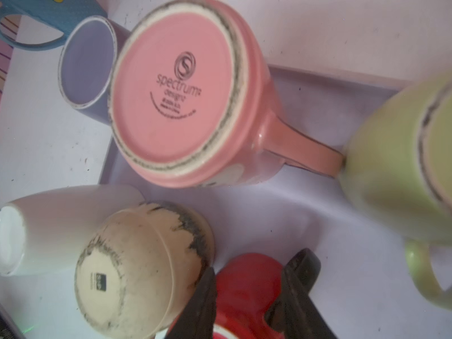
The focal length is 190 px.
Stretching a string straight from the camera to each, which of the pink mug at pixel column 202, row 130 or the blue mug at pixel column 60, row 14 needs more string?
the blue mug
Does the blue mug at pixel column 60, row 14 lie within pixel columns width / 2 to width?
no
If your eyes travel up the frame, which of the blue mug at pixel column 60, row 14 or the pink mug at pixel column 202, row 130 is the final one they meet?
the blue mug
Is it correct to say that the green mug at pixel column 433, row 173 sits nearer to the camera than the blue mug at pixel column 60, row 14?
yes
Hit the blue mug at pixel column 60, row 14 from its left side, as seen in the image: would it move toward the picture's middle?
yes
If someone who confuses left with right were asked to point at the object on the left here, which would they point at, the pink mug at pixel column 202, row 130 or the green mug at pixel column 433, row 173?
the green mug
